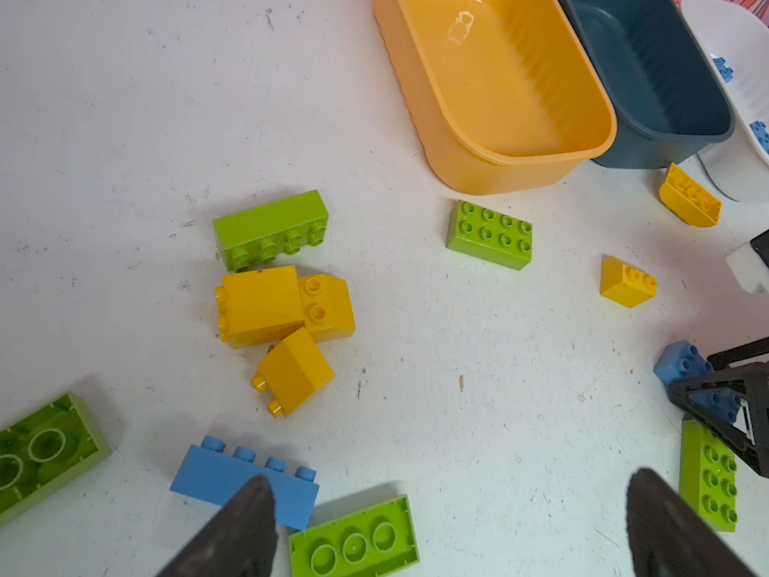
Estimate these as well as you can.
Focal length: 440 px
**Question:** Judging sizes from this photo as if everything were the same distance away, would you underestimate or overestimate the size of the blue lego near (677, 365) relative to the green brick near (359, 547)?
**Answer:** Underestimate

**Question:** To approach the blue lego near (677, 365) from its side facing toward the gripper, should you come in from the right or left, in the camera's view?
**Answer:** Left

**Question:** Would the green brick near (359, 547) lead if the green brick near (359, 547) and the blue lego near (677, 365) got reeled in toward the camera together?
**Answer:** Yes

**Question:** If one sentence says the blue lego near (677, 365) is not left of centre and another says the blue lego near (677, 365) is not right of centre, which sentence is wrong, the first or the second?
**Answer:** The second

